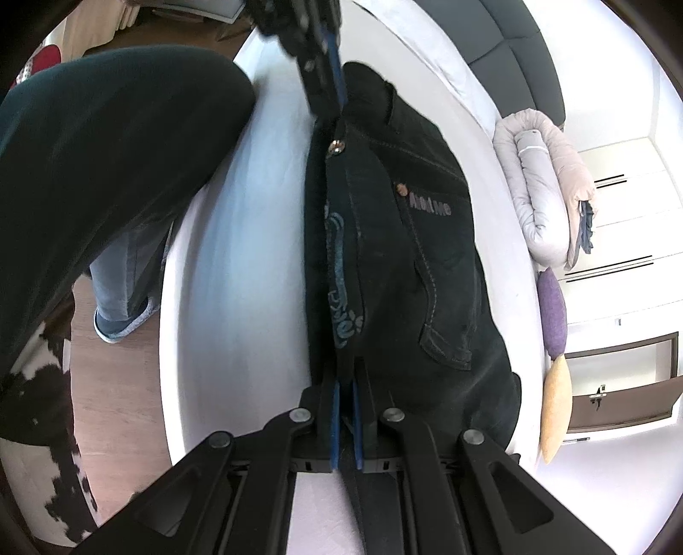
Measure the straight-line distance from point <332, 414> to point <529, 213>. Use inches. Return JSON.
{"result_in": 46.8}

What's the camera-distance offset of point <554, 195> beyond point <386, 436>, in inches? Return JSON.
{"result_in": 28.8}

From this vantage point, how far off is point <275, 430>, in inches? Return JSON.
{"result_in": 2.8}

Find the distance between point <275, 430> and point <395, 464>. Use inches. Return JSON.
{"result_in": 1.5}

